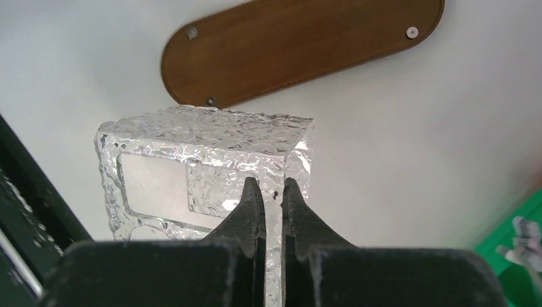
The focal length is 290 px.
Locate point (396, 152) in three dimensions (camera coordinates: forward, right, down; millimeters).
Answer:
(327, 142, -1)

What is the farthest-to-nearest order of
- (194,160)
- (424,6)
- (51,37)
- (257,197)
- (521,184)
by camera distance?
(51,37)
(521,184)
(424,6)
(194,160)
(257,197)

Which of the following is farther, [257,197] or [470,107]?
[470,107]

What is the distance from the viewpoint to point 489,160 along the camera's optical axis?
31.7cm

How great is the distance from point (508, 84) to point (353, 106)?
0.17 m

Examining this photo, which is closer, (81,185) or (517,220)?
(517,220)

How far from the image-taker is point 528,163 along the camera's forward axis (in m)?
0.31

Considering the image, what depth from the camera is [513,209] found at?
316 mm

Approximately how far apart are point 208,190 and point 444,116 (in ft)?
0.93

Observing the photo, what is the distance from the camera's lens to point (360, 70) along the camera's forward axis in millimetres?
328

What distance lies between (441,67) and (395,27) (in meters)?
0.07

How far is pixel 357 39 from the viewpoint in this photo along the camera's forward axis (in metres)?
0.30

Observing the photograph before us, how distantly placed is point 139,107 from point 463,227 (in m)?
0.40

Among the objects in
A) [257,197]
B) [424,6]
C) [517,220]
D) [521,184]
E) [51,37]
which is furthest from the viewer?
[51,37]

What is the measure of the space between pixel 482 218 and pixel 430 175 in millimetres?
75

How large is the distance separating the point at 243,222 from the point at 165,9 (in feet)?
1.12

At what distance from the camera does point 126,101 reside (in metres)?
0.36

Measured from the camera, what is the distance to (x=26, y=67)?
368mm

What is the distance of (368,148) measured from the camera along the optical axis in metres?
0.33

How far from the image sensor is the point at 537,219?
0.28m

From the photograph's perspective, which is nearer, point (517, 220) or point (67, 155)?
point (517, 220)

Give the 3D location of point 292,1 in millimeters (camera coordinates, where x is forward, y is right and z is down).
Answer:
(307, 23, -161)

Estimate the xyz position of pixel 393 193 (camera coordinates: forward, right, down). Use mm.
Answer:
(329, 139, 46)
